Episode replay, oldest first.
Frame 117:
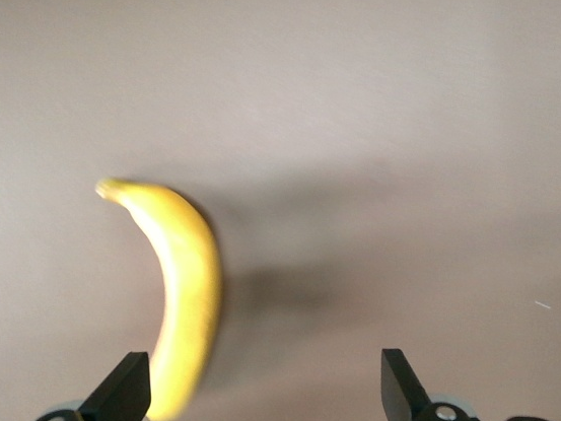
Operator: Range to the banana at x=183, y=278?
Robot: It's about 27.8 cm away.
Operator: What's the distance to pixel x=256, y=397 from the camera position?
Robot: 32.1 cm.
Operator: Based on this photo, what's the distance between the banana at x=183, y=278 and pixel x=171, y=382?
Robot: They're about 8.3 cm apart.
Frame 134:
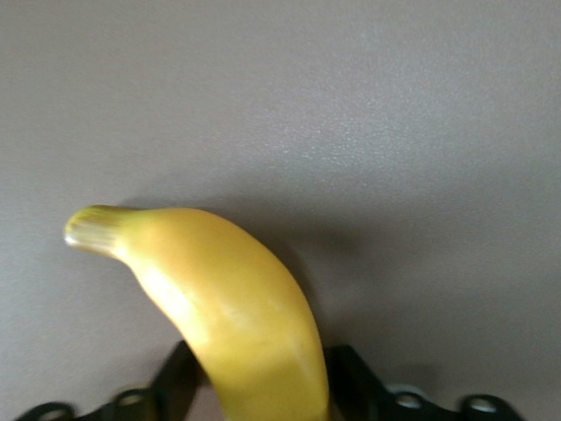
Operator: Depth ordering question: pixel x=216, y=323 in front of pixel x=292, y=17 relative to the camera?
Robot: yes
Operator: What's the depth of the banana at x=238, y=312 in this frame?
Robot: Estimated at 11.2 cm.
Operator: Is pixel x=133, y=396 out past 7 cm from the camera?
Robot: yes
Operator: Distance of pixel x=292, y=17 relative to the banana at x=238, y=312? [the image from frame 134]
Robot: About 10.1 cm.
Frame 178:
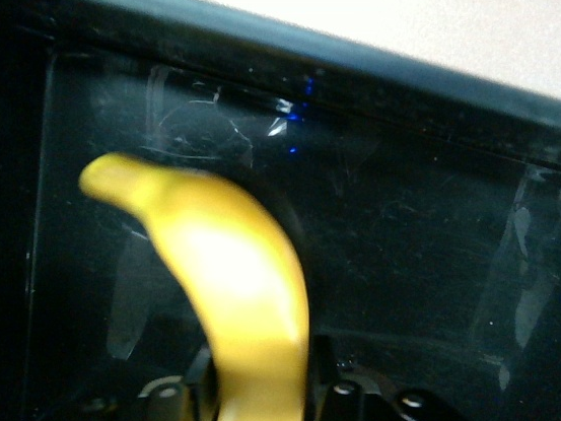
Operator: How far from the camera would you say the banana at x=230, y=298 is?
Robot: 13.0 cm from the camera.
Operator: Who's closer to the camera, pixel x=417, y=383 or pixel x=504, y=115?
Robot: Pixel x=504, y=115 sits closer.
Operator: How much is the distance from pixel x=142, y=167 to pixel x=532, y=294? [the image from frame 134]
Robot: 14.6 cm
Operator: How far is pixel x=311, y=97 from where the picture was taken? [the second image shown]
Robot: It's about 13.8 cm away.
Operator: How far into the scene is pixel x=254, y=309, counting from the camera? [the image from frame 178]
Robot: I'd estimate 13.1 cm.
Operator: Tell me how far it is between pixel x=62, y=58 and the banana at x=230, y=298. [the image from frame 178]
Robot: The distance is about 11.3 cm.
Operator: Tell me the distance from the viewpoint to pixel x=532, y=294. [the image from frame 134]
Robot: It's 13.3 cm away.
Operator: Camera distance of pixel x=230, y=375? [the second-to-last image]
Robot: About 11.4 cm from the camera.
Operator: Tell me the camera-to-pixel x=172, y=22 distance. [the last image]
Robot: Roughly 8.8 cm from the viewpoint.
